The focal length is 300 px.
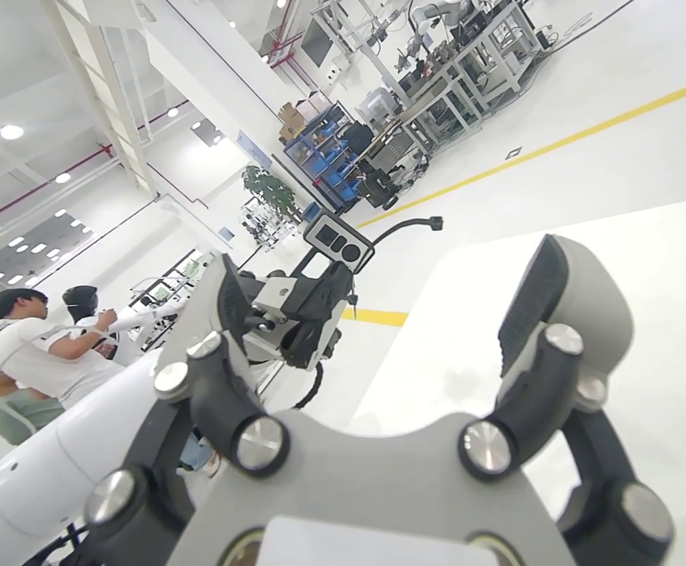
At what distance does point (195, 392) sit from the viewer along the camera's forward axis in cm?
8.1

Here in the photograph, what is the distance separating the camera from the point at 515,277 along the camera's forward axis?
44.7 cm

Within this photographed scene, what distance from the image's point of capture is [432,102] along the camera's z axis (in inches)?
125.84

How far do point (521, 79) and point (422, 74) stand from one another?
4.208 ft

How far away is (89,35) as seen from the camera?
391.6 centimetres

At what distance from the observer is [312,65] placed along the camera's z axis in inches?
247.25

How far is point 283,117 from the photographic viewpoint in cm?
431.8

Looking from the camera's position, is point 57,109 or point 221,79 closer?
point 221,79

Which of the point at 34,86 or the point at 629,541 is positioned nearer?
the point at 629,541

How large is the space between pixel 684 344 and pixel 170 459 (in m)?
0.37

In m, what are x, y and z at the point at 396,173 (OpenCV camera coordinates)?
(0.767, -1.569, 3.999)

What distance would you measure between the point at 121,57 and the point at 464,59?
5178 mm

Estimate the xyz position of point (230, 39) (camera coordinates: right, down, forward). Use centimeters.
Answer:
(-169.4, -368.6, 415.1)

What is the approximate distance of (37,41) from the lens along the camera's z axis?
4127mm

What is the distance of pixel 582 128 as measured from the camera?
1.72m

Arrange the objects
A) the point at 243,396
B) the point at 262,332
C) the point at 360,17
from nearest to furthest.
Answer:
the point at 243,396
the point at 262,332
the point at 360,17

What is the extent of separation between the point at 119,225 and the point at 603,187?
805.3 cm

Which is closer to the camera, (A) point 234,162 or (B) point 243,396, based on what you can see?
(B) point 243,396

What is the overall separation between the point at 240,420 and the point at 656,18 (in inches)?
148.75

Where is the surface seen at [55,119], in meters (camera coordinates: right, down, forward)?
(-4.863, -2.844, 5.270)

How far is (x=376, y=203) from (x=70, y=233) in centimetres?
636.9

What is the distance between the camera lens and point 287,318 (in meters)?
0.18

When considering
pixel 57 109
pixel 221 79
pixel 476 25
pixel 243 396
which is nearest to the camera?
pixel 243 396
